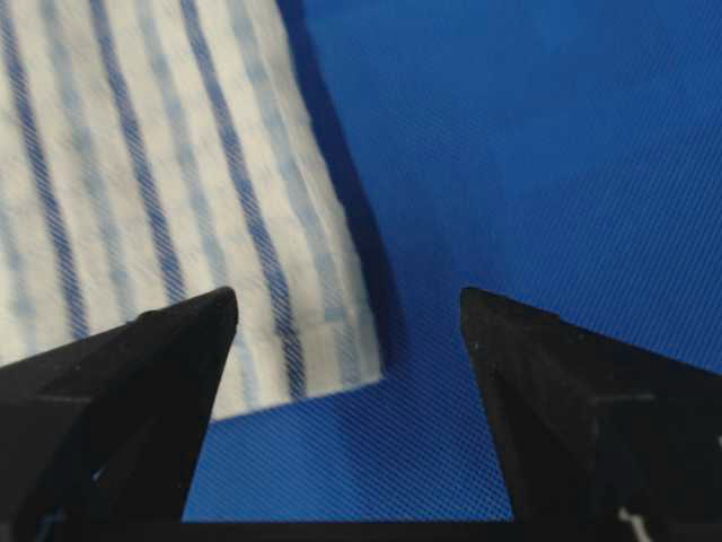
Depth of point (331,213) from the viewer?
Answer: Around 0.190 m.
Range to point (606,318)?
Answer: Around 0.187 m.
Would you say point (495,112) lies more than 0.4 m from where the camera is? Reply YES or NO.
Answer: NO.
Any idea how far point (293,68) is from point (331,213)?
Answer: Around 0.047 m.
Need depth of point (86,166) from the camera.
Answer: Around 0.202 m.
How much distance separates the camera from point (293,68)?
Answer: Around 0.207 m.
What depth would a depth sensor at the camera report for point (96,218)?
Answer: Around 0.199 m.
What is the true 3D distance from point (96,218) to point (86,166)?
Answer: Around 0.015 m.
